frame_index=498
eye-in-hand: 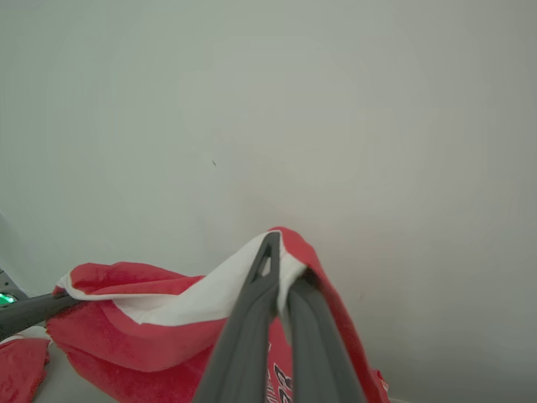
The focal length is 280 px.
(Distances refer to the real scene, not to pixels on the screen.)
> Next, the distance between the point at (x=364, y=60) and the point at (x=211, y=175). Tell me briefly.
~257 mm
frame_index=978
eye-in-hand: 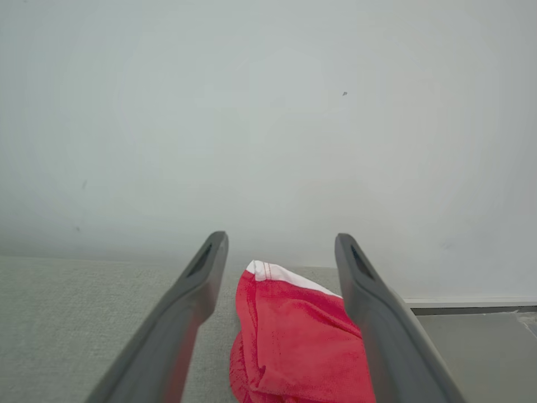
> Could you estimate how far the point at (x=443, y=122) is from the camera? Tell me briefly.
Somewhere near 420 mm.
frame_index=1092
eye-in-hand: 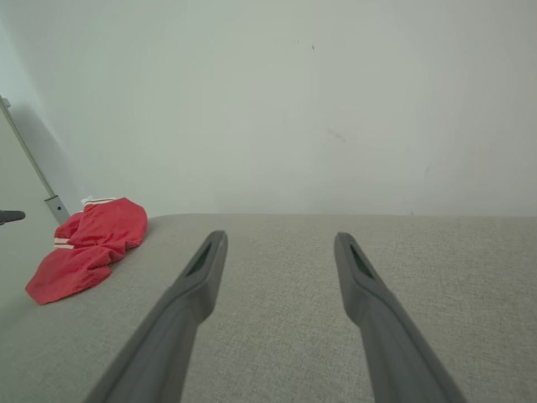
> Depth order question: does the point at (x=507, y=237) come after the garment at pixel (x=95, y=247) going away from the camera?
No.
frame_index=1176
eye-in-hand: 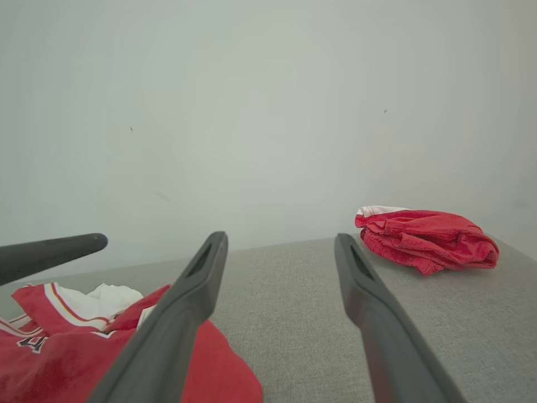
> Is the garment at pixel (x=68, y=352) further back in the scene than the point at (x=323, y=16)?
No.
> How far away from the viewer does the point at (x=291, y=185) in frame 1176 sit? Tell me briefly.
About 648 mm.
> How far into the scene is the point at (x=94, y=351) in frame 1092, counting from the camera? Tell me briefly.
Close to 250 mm.
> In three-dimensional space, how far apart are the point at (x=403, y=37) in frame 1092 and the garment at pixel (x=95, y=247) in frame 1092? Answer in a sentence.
My estimate is 545 mm.
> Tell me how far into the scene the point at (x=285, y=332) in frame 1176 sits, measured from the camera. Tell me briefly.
About 281 mm from the camera.
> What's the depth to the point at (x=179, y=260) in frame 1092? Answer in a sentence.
The camera is 357 mm from the point at (x=179, y=260) in frame 1092.
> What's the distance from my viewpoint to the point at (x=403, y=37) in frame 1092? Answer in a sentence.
The depth is 406 mm.
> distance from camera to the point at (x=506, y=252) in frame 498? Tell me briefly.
Maybe 264 mm.
